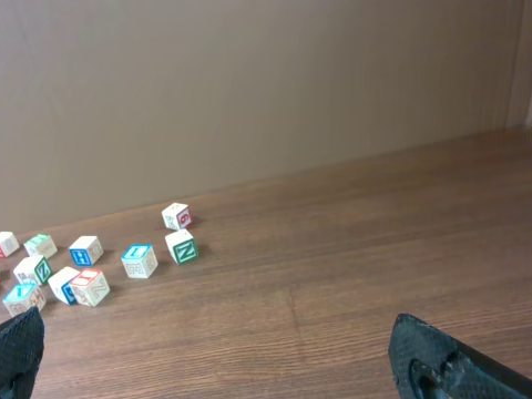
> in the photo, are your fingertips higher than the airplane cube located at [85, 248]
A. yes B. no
B
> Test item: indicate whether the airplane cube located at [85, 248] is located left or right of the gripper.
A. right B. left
B
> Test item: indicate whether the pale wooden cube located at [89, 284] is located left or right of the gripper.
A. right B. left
B
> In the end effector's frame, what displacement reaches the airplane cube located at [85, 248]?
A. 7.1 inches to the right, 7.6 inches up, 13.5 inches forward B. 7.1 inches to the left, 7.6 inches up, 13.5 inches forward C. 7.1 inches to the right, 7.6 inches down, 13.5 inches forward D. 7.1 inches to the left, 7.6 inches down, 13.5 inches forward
D
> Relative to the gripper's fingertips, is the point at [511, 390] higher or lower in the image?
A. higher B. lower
B
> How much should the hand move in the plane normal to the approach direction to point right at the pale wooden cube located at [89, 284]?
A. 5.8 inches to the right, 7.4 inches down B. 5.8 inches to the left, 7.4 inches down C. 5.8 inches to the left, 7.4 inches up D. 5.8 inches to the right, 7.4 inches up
B
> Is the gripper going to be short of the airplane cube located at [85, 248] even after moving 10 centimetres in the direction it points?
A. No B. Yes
B
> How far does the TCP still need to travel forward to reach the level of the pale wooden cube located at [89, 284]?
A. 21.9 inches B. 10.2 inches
B
